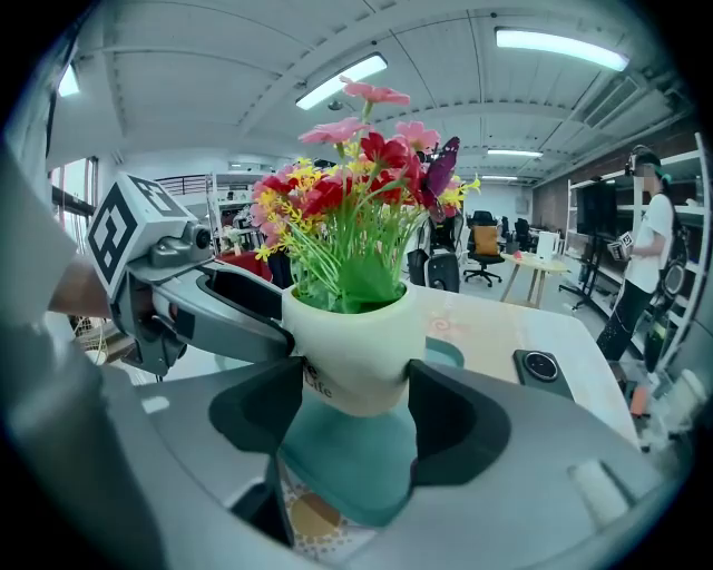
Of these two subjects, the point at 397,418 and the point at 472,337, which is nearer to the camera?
the point at 397,418

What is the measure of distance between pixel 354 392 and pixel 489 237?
3.141m

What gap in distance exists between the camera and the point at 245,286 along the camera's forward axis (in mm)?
156

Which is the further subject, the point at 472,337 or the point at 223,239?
the point at 223,239

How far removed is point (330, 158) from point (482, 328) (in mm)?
4808

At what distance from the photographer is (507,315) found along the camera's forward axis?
30.1cm

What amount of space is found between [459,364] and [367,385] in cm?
19.2

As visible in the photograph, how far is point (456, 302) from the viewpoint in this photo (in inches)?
15.17

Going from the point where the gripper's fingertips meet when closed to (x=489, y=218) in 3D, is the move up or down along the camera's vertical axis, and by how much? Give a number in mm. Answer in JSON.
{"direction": "up", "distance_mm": 1085}

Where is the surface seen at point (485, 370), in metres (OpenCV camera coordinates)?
(0.183, 0.131, 0.191)

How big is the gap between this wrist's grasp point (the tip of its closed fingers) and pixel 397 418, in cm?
11.6

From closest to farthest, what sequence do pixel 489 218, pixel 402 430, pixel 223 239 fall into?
1. pixel 402 430
2. pixel 223 239
3. pixel 489 218

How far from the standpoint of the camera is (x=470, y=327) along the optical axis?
0.286m

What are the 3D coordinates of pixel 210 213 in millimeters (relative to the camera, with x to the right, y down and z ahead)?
(-2297, -1023, 2021)

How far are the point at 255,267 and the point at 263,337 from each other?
1.772 meters

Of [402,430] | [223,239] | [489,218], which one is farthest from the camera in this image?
[489,218]

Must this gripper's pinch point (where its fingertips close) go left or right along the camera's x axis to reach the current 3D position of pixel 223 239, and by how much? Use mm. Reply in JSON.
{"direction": "left", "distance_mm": 1740}

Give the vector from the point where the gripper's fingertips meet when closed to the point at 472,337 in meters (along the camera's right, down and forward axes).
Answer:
(0.213, 0.053, 0.153)

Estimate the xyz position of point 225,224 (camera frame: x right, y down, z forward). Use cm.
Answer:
(-188.5, -78.0, 197.9)

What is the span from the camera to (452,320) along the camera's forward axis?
317 millimetres

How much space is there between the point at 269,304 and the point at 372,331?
0.133 metres

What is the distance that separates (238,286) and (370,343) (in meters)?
0.149

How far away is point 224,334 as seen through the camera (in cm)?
8.5

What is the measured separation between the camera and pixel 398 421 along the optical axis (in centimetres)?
14.5

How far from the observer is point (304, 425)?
0.143 m

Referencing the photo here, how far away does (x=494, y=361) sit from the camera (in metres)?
0.201
